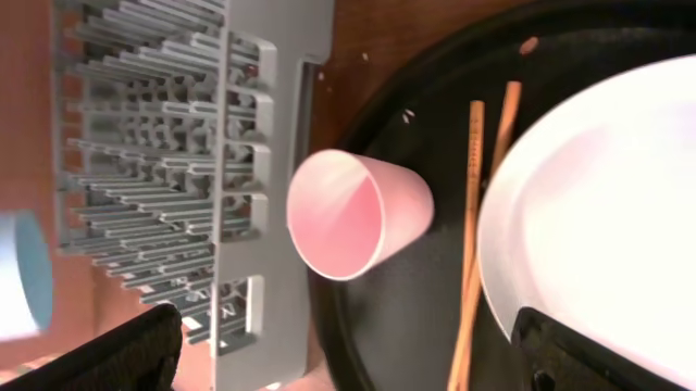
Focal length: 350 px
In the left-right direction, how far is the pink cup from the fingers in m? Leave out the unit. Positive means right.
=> 0.009
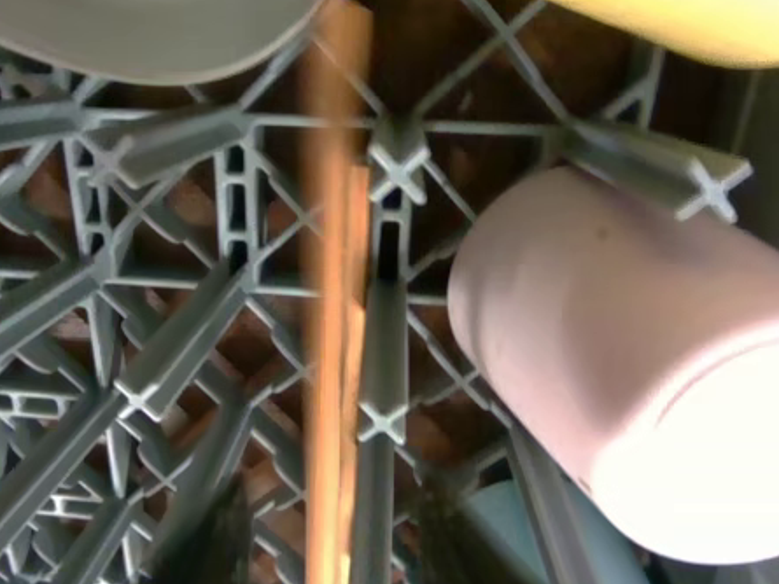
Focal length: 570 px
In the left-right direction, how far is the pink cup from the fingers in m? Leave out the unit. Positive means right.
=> 0.057
